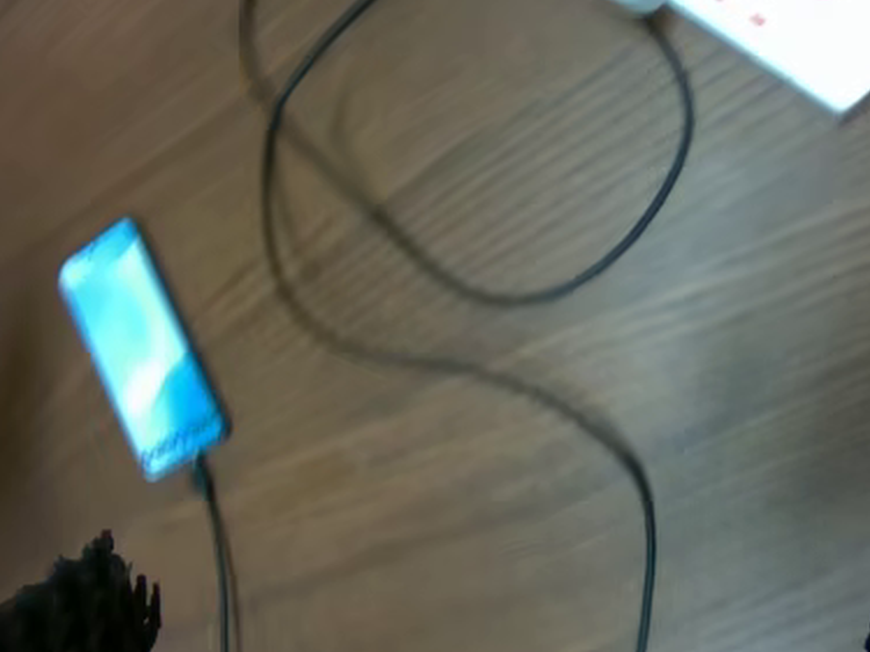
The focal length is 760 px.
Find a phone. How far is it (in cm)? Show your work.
Position in the image: (151, 372)
Edge pixels: (91, 242), (191, 461)
Span in pixels = √((191 − 91)² + (461 − 242)²) = 241 px
Actual span ≈ 16.3 cm
Distance from the camera = focal length × actual span / span in pixels = 760 × 16.3 / 241 = 51.4 cm
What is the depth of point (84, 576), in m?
0.083
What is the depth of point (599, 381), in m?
0.407
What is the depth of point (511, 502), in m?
0.426
